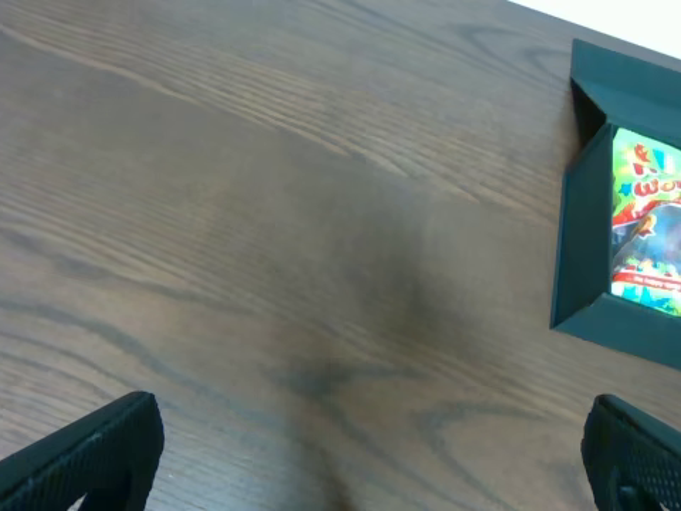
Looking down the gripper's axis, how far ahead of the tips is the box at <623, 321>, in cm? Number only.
22.1
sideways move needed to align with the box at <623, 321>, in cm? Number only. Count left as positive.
-19.3
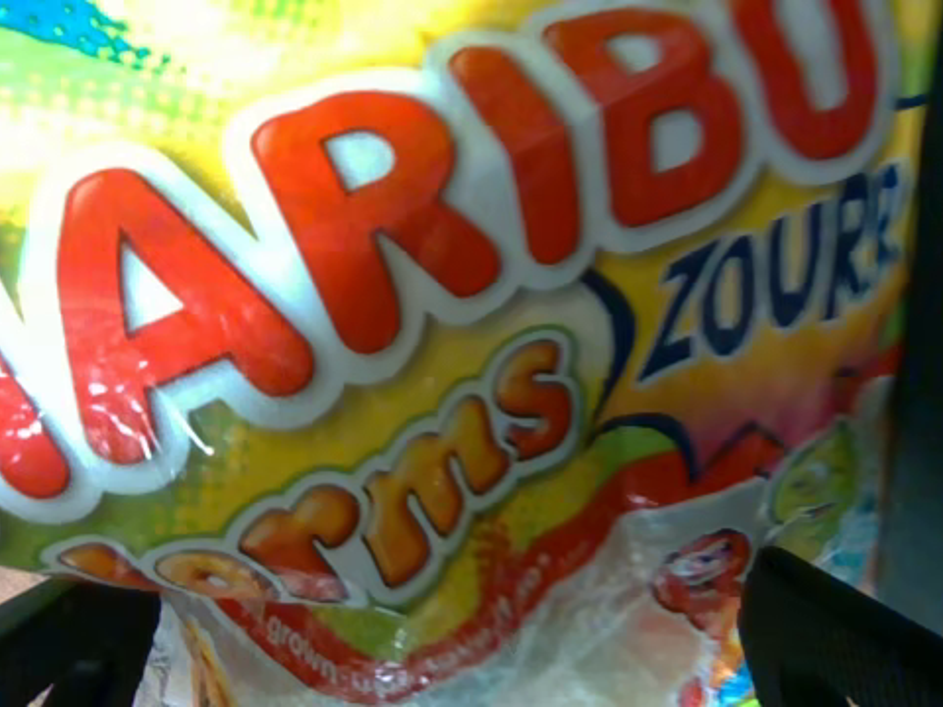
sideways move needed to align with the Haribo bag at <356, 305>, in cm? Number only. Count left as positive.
0.6
